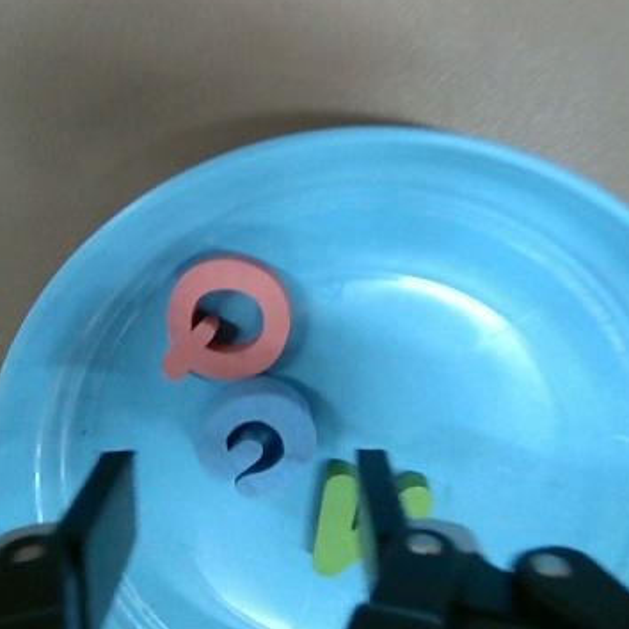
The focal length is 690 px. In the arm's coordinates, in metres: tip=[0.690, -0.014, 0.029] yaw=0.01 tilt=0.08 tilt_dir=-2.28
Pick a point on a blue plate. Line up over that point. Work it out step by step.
Blue plate: pixel (500, 329)
Where the gripper would land: (251, 443)
Gap right in the picture ≈ 0.066 m
Gap up in the picture ≈ 0.029 m
Picture right, in the arm's axes = (cos(yaw), sin(yaw)) = (cos(0.01), sin(0.01)) = (1.000, 0.010)
Picture up, in the arm's axes = (-sin(yaw), cos(yaw)) = (-0.010, 1.000)
Move = gap right × picture right + gap up × picture up = 0.066 × (1.000, 0.010) + 0.029 × (-0.010, 1.000) = (0.066, 0.030) m
Goal = tip + move = (0.690, -0.014) + (0.066, 0.030) = (0.756, 0.016) m
Length of the move = √(0.066² + 0.030²) = 0.072 m
Lined up already (within 0.02 m)? 0.072 ≥ 0.02, so no
